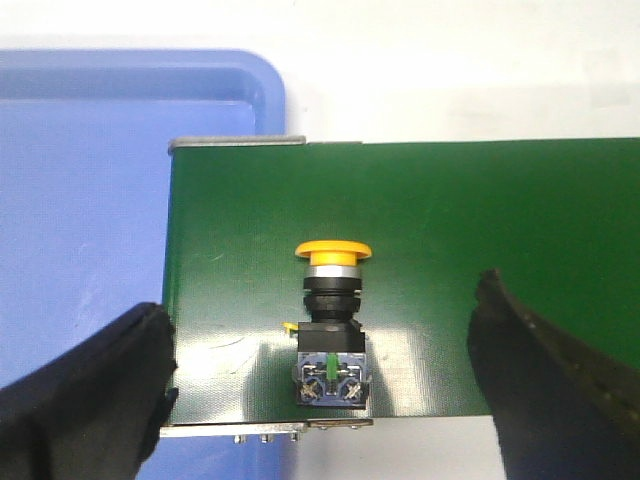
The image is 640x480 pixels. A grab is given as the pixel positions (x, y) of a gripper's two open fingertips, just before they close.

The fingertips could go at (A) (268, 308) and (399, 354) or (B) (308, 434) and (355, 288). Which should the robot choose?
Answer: A

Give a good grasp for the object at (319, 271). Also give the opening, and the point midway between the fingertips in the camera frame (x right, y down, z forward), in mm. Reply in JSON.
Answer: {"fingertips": [[279, 317], [384, 324]], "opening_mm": 53, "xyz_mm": [6, 52, 246]}

